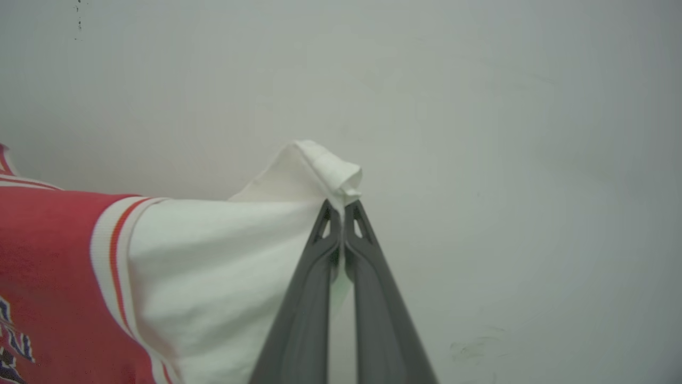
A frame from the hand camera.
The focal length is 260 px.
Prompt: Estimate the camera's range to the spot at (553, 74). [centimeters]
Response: Roughly 31.8 cm.

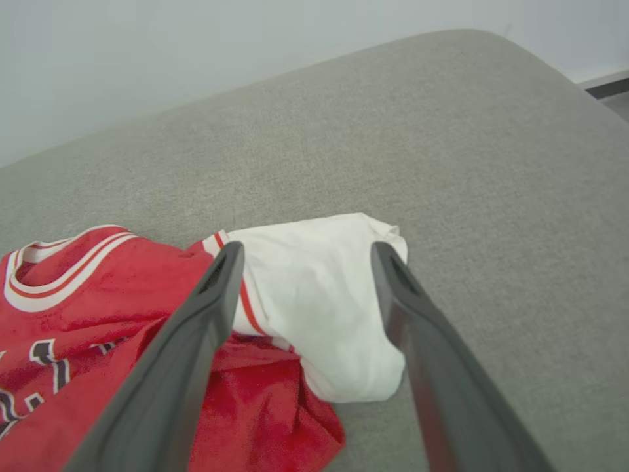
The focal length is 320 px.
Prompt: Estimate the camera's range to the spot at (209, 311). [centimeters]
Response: Roughly 8.0 cm.

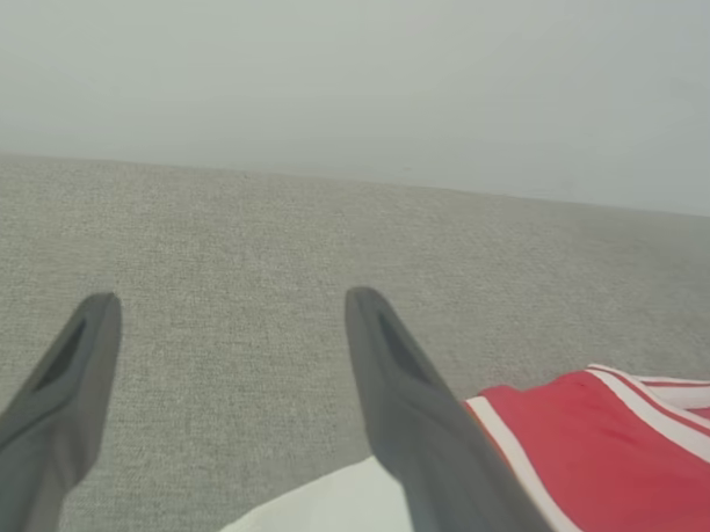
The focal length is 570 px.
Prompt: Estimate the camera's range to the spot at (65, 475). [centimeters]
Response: Roughly 7.1 cm.

